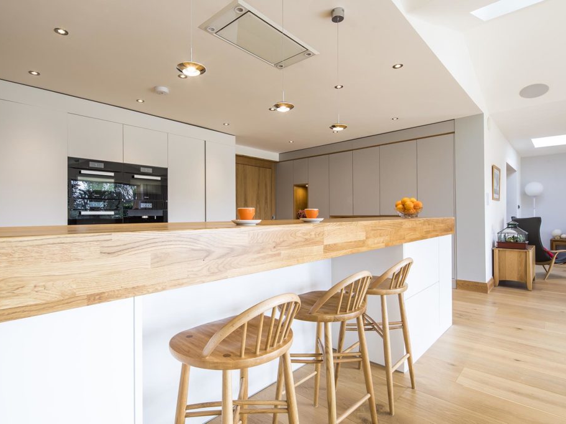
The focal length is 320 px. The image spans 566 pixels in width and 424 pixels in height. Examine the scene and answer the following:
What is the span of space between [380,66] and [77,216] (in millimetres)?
3577

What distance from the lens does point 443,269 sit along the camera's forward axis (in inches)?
119

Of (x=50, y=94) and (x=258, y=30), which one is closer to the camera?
(x=258, y=30)

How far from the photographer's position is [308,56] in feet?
7.48

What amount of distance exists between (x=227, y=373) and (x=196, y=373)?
67 cm

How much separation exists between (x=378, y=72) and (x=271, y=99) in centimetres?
125

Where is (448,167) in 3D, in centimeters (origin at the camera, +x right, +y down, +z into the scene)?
(247, -67, 490)

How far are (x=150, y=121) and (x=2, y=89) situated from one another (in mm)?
1568

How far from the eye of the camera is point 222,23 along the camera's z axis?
1.83m

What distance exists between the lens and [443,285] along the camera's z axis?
3041 mm

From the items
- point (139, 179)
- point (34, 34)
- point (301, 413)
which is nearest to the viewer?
point (301, 413)

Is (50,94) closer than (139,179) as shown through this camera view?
Yes

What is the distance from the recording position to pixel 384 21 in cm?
233

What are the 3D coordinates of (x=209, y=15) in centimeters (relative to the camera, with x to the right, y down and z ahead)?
(-51, -137, 221)

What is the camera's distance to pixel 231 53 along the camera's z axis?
270 cm

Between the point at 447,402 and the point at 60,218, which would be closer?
the point at 447,402

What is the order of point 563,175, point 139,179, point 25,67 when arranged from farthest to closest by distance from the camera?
point 563,175 → point 139,179 → point 25,67

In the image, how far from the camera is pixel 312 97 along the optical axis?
377cm

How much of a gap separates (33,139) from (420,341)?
413 cm

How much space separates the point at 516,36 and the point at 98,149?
4928 millimetres

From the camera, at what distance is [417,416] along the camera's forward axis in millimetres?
1803

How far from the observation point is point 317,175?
6.55 metres

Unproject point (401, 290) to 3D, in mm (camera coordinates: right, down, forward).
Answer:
(692, 461, 1910)
